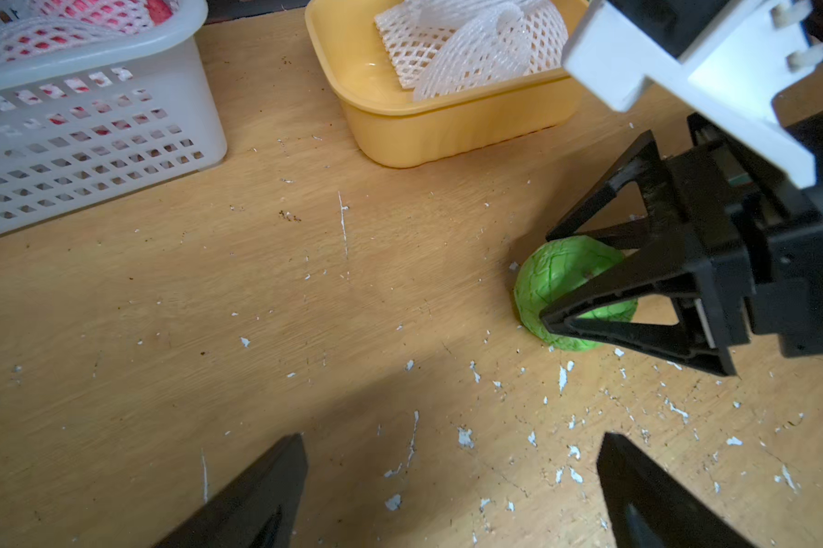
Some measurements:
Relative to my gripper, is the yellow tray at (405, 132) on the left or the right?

Should be left.

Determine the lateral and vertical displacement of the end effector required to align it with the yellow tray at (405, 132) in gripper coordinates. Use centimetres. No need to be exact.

Shift 3 centimetres left and 7 centimetres up.

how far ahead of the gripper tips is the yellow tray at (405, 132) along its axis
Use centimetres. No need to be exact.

Close to 19 centimetres.

